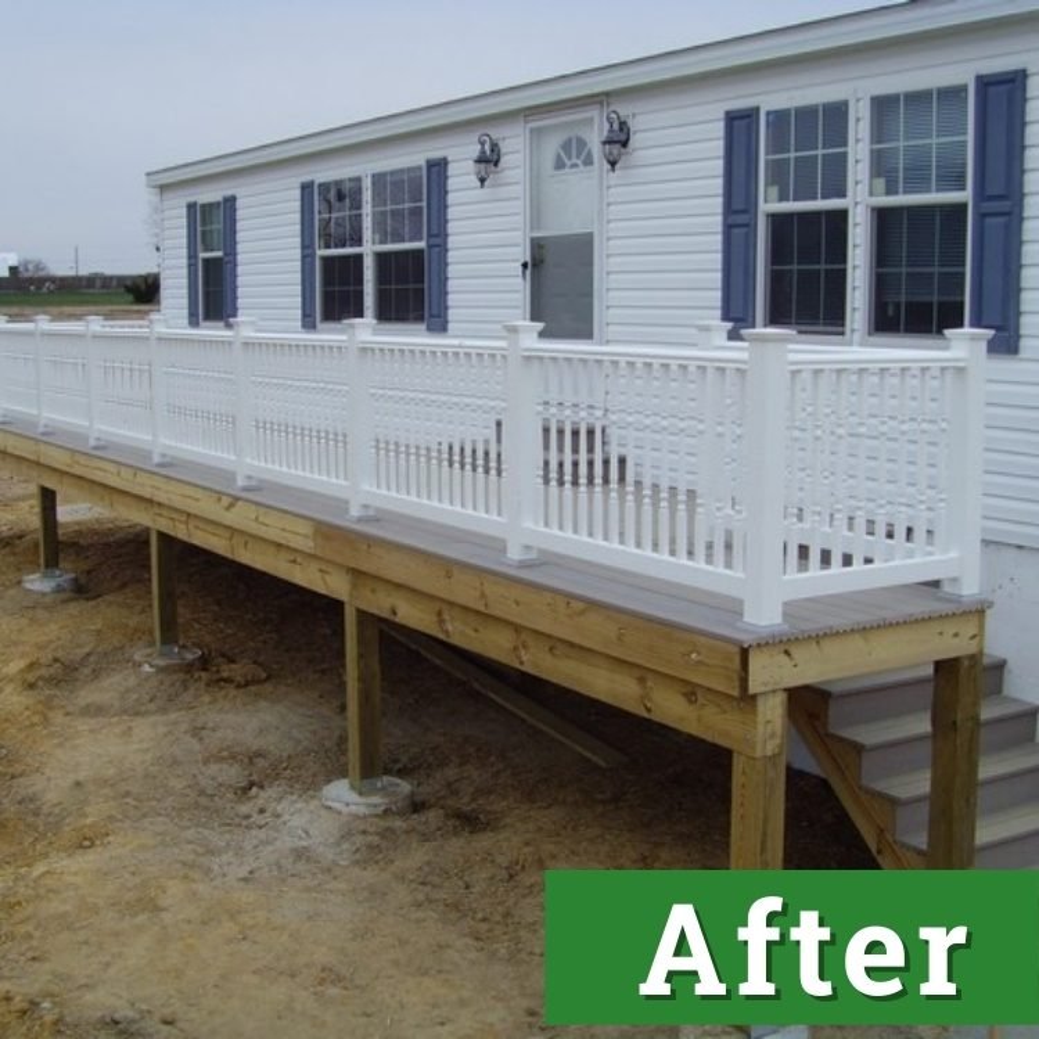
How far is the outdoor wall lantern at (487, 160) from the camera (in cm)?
1035.2
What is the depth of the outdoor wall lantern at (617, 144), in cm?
914.1
